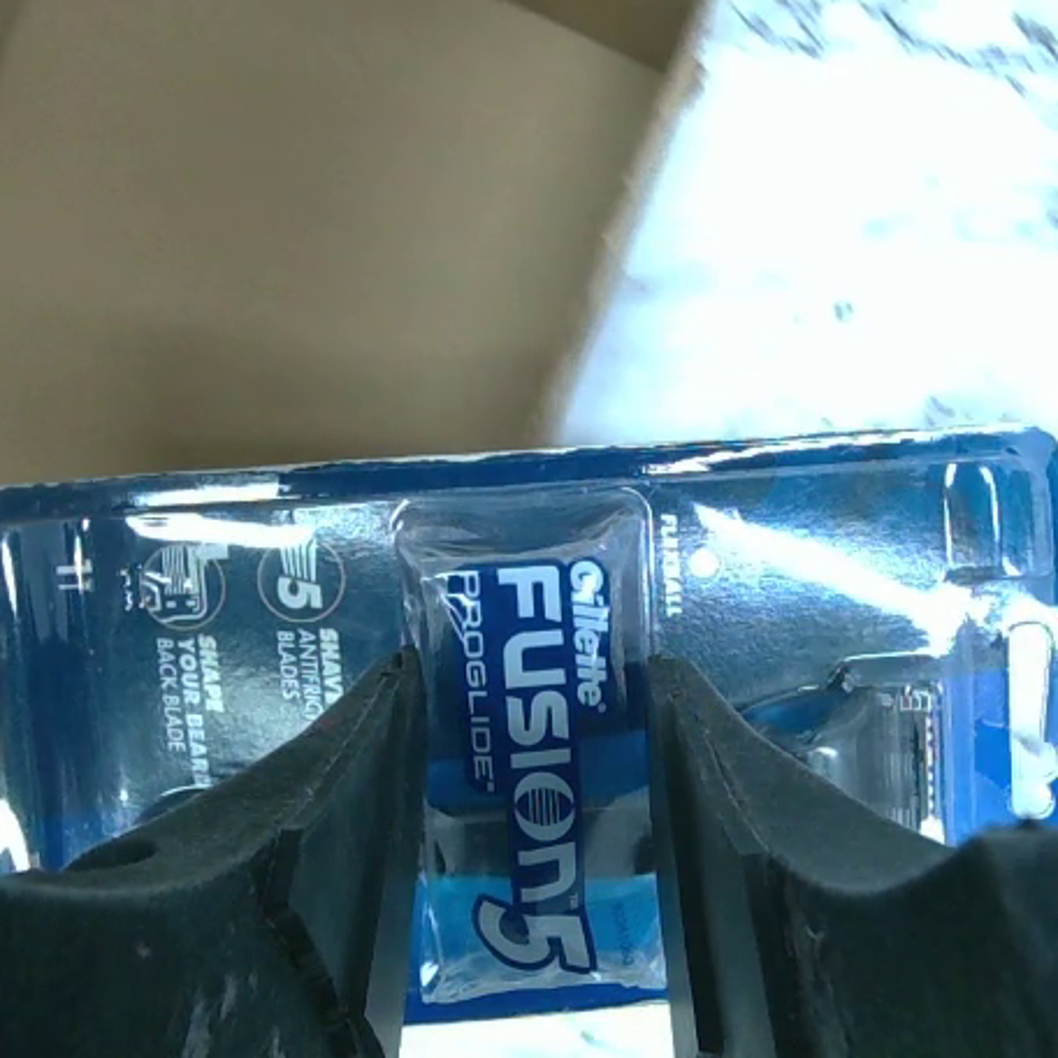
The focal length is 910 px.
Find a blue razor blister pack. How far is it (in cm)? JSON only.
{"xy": [866, 590], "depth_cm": 15.9}
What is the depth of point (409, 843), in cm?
10.5
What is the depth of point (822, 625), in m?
0.159
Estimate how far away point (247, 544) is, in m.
0.160
